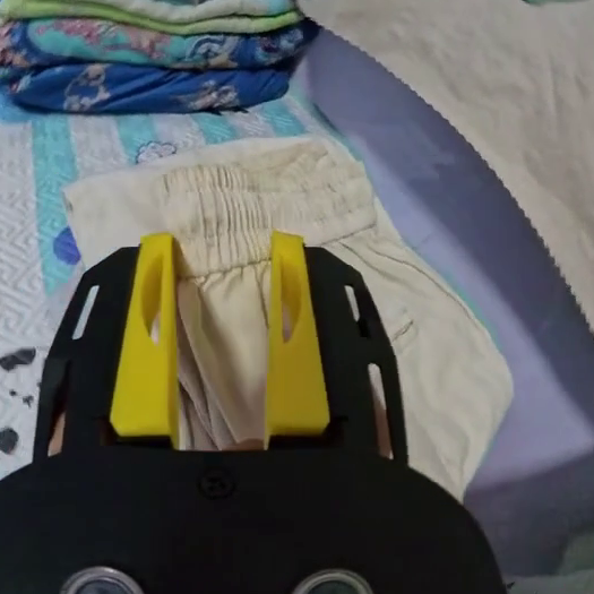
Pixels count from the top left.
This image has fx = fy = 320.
What is the distance between the camera and the surface at (28,386)? Use meters.
Answer:
0.200 m
The surface at (67,10) is further than the surface at (345,369) by how much? Use meters.
Answer:
0.120 m
I'd like to know the distance between the surface at (28,386) and the surface at (18,92). Use meters.
Answer:
0.354 m
